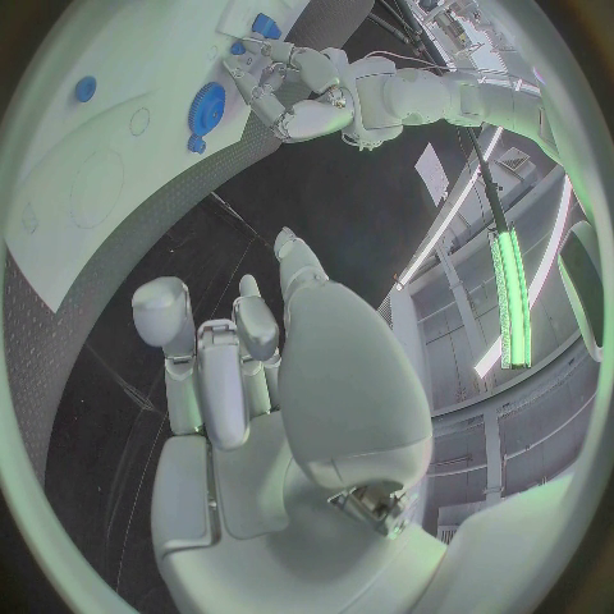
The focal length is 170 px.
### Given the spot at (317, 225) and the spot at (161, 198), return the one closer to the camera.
spot at (161, 198)

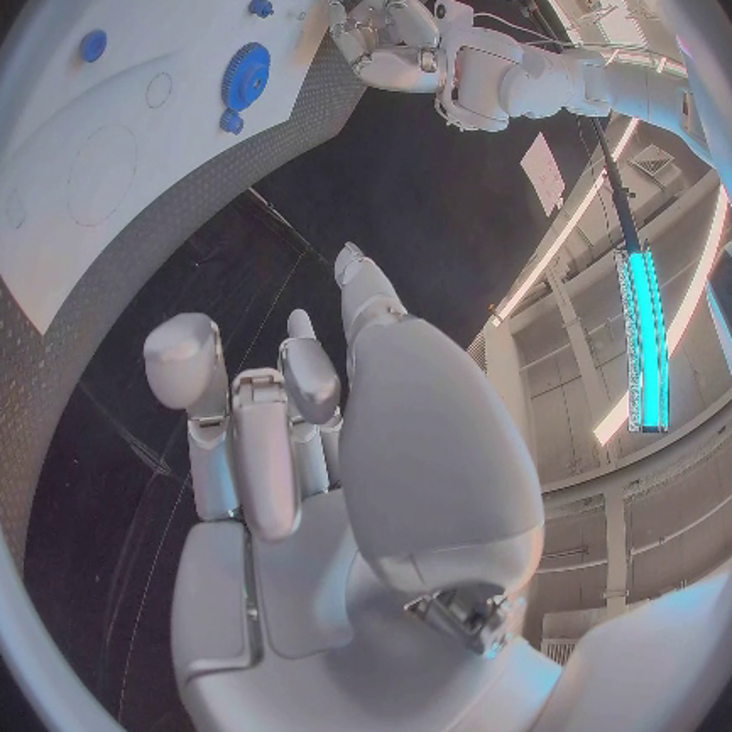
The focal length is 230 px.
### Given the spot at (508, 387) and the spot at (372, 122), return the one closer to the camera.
spot at (372, 122)

